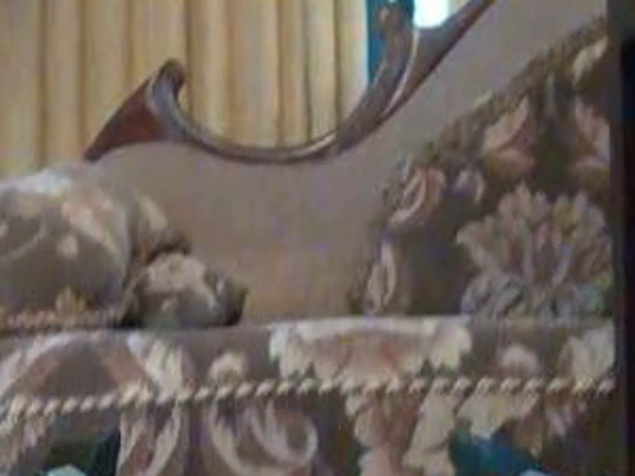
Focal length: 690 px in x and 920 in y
[INFO] farther target (the spot at pixel (445, 333), the spot at pixel (187, 138)): The spot at pixel (187, 138)
[INFO] the brown floral-upholstered sofa at pixel (259, 379) distance to camera: 80 cm
[INFO] the spot at pixel (53, 121) / the brown floral-upholstered sofa at pixel (259, 379) distance: 198 cm
[INFO] depth of the spot at pixel (246, 75): 240 cm
[INFO] the spot at pixel (481, 343) distance to camera: 81 cm
